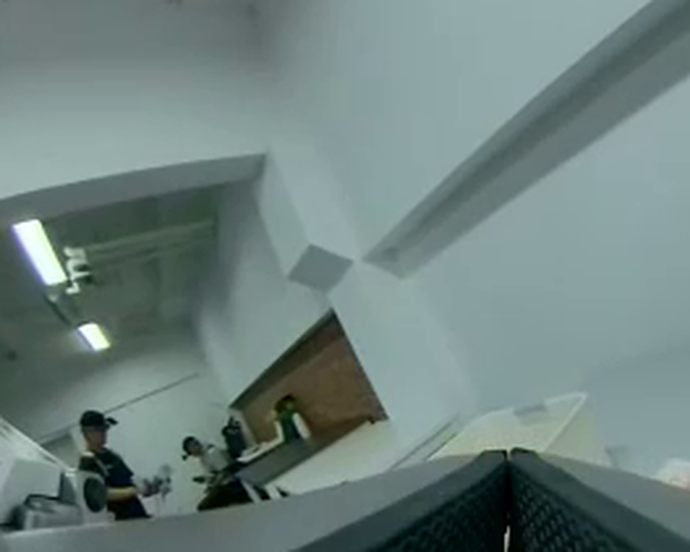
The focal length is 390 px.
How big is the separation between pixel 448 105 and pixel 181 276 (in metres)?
4.477

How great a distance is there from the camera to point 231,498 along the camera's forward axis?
163.01 inches

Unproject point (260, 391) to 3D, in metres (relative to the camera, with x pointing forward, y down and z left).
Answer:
(4.362, 1.186, 0.918)

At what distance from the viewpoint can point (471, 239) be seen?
1.328 metres

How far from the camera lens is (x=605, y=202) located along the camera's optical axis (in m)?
0.879

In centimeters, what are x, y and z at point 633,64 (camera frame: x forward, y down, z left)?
(70.4, -53.3, -66.1)

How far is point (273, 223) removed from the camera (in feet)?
6.446

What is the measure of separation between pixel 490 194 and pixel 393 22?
673 millimetres

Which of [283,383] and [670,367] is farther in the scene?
[283,383]

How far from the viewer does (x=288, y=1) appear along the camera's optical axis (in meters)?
1.741

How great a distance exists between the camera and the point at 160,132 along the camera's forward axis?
1727mm

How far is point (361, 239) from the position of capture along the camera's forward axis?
1670 mm

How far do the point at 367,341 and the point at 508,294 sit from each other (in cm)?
75.5

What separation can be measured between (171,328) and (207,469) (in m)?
2.256

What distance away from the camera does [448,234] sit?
4.667 feet

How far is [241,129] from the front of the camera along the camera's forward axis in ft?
6.115

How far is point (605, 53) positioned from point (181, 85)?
5.910 ft

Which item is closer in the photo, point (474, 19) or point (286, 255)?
point (474, 19)

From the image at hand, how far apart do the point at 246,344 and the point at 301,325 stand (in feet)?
4.554

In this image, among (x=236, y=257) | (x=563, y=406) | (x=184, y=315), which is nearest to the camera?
(x=563, y=406)

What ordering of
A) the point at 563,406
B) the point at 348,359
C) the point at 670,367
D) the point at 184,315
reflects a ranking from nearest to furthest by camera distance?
1. the point at 563,406
2. the point at 670,367
3. the point at 348,359
4. the point at 184,315

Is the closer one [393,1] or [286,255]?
[393,1]

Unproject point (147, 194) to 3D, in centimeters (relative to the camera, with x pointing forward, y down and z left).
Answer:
(185.4, -34.3, 90.4)
